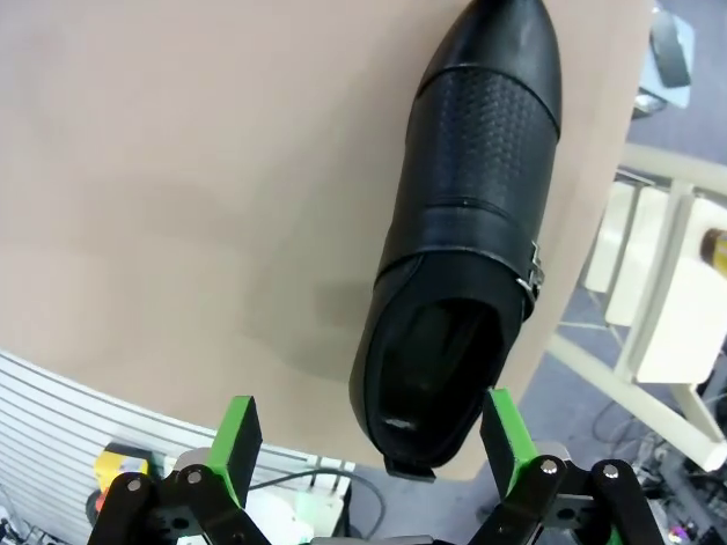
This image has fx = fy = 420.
the spot at pixel <366, 178> z distance from camera (cm) = 24
measured depth of the spot at pixel <272, 117> (cm) = 23
range to the spot at pixel <391, 375> (cm) = 22
